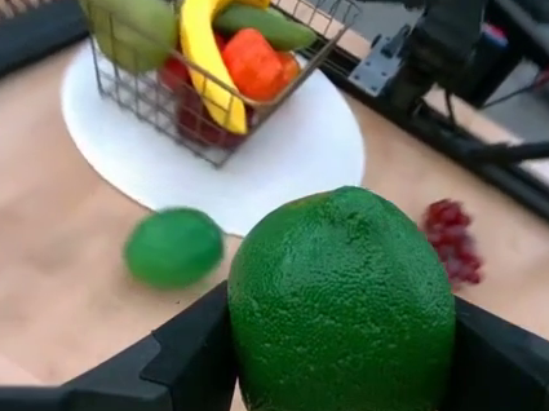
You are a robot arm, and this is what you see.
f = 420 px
Find the distance between the green lime and the camera. [centimeters] Round it. Just the number.

8

